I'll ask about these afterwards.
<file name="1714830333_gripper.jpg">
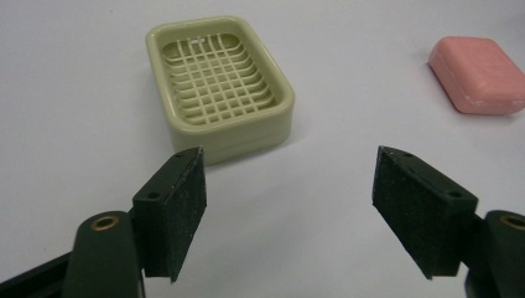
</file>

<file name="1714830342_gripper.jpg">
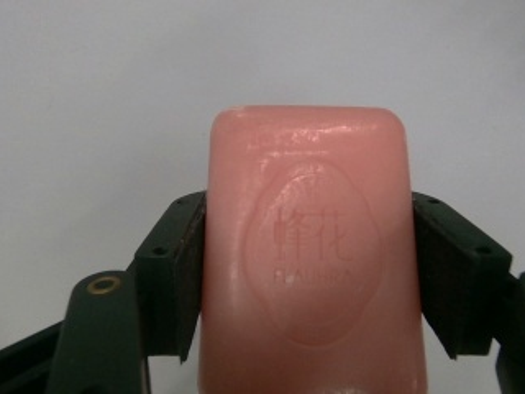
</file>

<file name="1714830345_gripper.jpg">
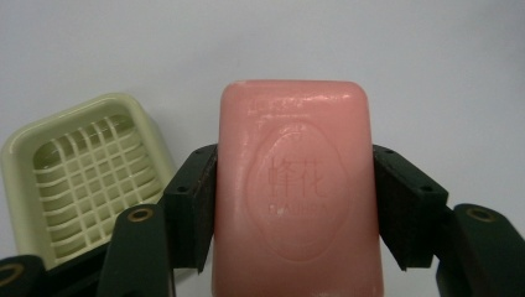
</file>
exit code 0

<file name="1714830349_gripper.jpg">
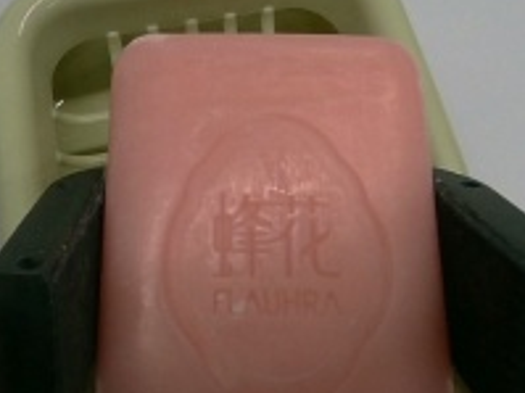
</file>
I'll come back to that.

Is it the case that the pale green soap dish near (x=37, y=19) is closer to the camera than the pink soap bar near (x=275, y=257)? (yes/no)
No.
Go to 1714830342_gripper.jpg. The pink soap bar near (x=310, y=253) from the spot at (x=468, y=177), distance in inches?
5.1 inches.
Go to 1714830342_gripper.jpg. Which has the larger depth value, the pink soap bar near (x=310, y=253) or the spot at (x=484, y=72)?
The spot at (x=484, y=72).
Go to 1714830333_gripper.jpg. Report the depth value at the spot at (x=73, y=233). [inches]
5.9 inches.
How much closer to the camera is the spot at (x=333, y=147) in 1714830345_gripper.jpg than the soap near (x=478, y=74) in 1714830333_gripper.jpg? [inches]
5.2 inches.
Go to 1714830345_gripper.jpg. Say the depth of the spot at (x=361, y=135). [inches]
3.3 inches.
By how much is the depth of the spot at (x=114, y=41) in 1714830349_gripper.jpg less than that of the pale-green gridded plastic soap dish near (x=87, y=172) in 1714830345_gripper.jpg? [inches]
2.0 inches.
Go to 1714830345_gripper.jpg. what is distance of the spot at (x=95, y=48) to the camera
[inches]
9.1 inches.
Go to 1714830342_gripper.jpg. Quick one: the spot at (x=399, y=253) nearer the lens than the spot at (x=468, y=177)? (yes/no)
Yes.
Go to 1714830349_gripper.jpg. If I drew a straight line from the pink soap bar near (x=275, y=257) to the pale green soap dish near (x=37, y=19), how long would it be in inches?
2.8 inches.
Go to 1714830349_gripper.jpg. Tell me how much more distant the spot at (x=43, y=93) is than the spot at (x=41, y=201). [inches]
1.1 inches.
